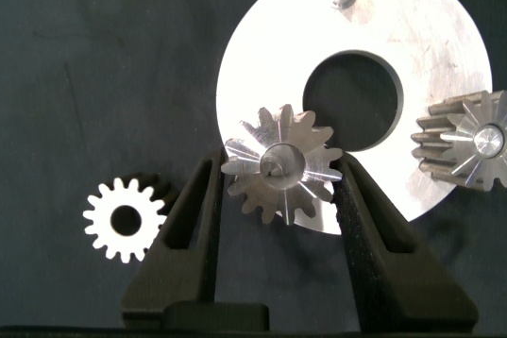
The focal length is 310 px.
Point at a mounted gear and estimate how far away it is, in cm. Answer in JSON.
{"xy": [279, 160], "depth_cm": 10.6}
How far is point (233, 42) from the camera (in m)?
0.15
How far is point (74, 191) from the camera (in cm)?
16.9
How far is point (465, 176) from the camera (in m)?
0.14
